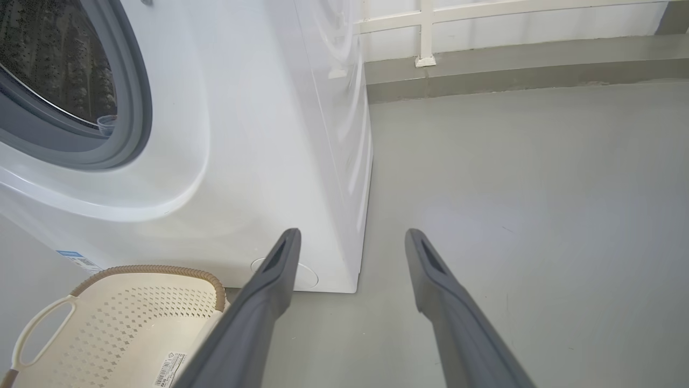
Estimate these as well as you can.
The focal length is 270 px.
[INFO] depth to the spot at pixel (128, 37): 20 centimeters.
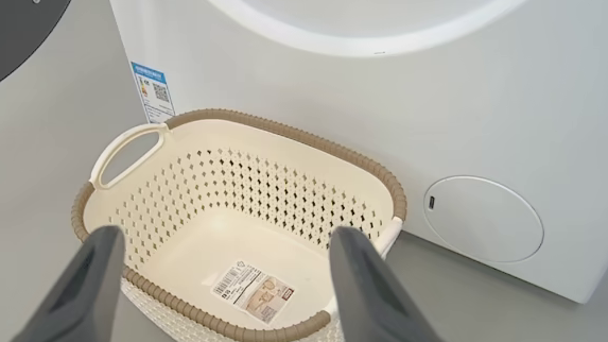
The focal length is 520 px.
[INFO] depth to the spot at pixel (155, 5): 56 centimeters.
